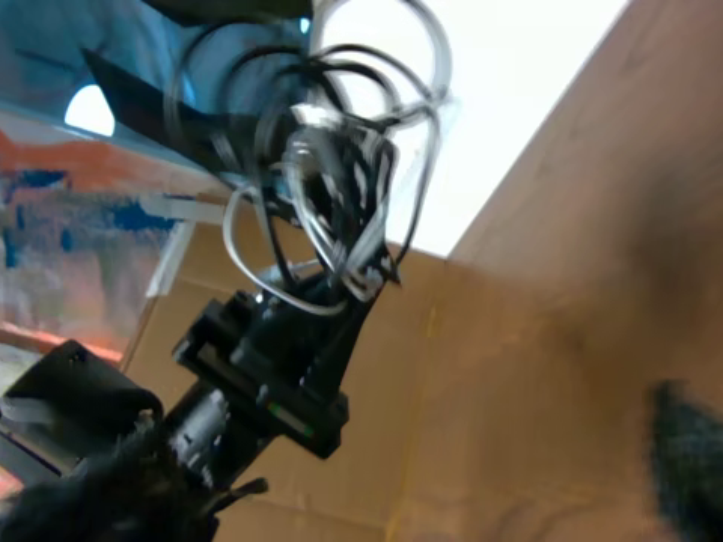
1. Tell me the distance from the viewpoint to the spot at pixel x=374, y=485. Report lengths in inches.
38.1 inches.
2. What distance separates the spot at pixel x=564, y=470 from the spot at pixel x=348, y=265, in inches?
11.6 inches.
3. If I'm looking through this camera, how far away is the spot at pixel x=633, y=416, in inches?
13.1 inches.
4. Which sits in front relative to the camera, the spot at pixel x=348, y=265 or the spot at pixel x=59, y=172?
The spot at pixel x=348, y=265.
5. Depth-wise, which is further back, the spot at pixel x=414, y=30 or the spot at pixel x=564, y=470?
The spot at pixel x=414, y=30.
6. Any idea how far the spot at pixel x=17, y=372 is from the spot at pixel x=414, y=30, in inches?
37.3 inches.
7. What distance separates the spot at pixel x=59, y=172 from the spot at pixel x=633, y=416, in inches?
48.6 inches.
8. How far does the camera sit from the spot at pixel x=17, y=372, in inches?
38.3 inches.
